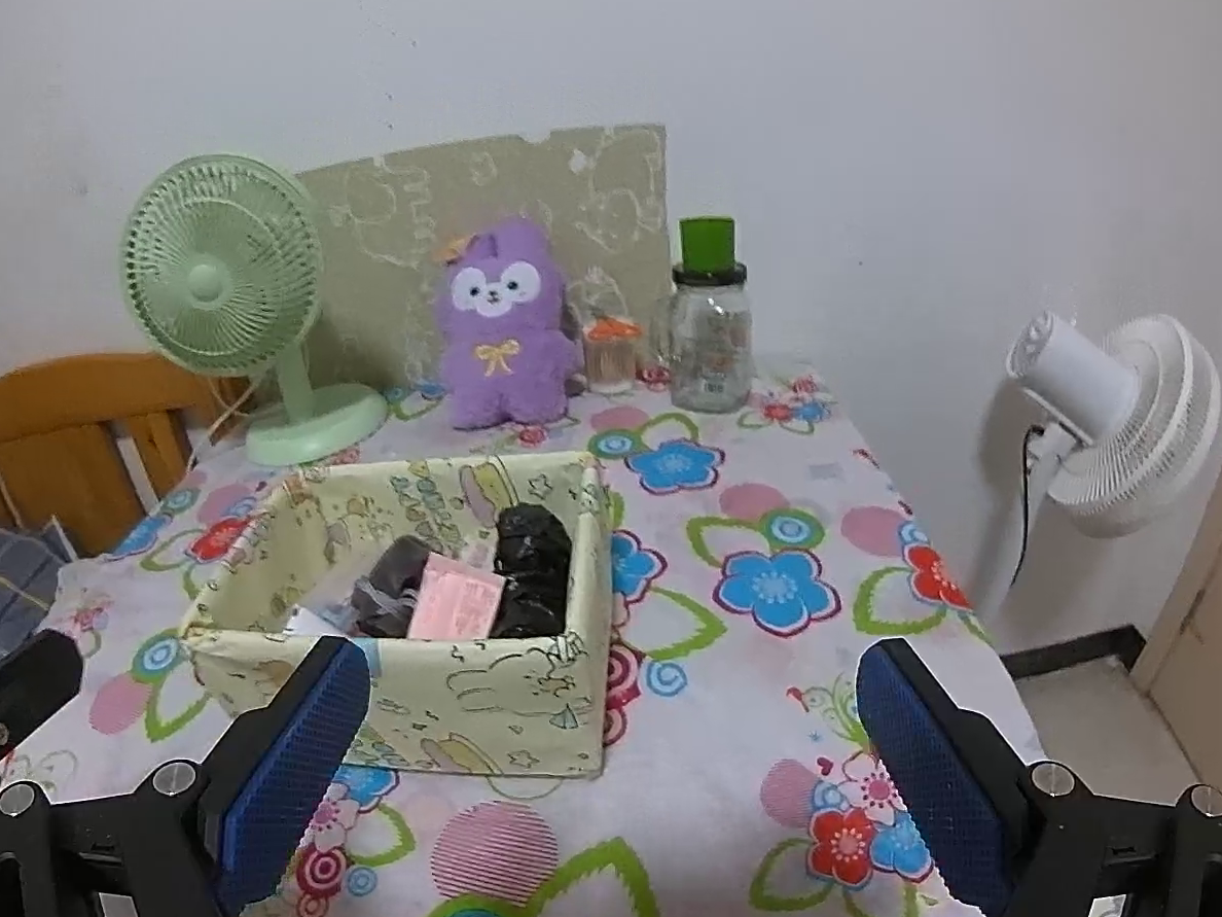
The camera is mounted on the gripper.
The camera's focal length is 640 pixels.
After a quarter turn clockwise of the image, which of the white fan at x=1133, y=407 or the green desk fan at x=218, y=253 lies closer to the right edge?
the green desk fan

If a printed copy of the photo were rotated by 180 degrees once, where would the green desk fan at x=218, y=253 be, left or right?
right

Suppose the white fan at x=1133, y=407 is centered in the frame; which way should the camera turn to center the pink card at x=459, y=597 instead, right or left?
left

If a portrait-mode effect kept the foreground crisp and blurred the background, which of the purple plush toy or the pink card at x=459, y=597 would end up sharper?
the pink card

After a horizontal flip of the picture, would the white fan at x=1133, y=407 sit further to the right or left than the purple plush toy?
left

